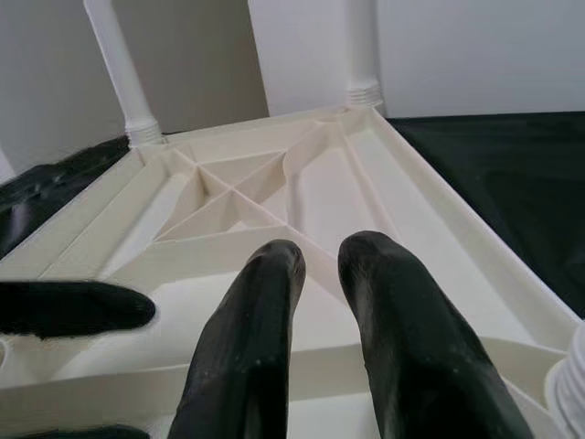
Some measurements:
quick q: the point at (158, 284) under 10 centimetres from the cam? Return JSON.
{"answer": false}
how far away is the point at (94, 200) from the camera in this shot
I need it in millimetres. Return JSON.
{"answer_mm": 366}
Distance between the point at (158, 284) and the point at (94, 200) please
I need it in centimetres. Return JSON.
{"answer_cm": 17.3}
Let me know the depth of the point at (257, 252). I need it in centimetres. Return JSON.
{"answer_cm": 8.9}
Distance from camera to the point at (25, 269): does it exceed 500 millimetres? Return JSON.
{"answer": false}
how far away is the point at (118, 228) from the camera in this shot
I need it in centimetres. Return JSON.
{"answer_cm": 31.6}
